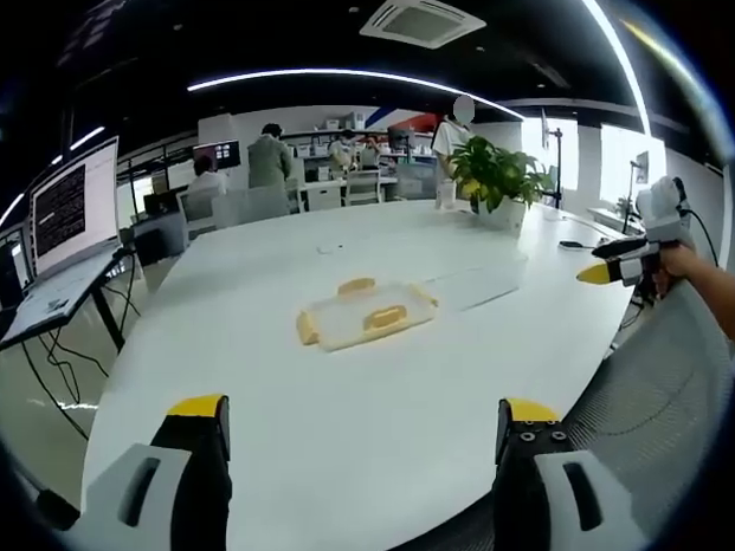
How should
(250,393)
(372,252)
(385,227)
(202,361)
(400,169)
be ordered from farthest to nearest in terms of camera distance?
1. (400,169)
2. (385,227)
3. (372,252)
4. (202,361)
5. (250,393)

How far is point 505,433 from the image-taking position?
74 millimetres

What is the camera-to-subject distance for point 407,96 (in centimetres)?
537.9

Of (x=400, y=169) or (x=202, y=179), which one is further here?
(x=400, y=169)

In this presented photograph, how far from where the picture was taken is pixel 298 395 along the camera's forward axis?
23.2 cm

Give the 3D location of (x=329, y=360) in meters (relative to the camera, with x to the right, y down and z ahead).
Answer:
(-0.045, 0.099, 0.282)

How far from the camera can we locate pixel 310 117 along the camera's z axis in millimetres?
5266

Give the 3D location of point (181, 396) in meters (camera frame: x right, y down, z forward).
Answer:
(-0.220, 0.141, 0.209)

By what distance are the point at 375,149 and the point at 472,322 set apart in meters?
5.479

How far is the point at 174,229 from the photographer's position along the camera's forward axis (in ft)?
10.566

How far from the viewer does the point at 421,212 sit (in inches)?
41.83

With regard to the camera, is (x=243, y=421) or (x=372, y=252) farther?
(x=372, y=252)

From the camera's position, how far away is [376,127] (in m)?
5.896

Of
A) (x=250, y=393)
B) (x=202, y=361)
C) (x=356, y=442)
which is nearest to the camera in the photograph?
(x=356, y=442)

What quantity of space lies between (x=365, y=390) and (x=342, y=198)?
10.372 ft

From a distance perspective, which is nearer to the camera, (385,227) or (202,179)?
(385,227)

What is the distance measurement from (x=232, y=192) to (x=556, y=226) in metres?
1.752

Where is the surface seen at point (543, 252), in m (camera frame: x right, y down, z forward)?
(0.513, -0.072, 0.597)

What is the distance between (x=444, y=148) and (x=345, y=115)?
5.284 metres

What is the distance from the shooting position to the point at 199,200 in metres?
1.870

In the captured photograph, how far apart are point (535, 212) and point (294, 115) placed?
19.638ft

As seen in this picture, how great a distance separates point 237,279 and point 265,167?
218.9 cm

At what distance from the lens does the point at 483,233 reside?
0.756m
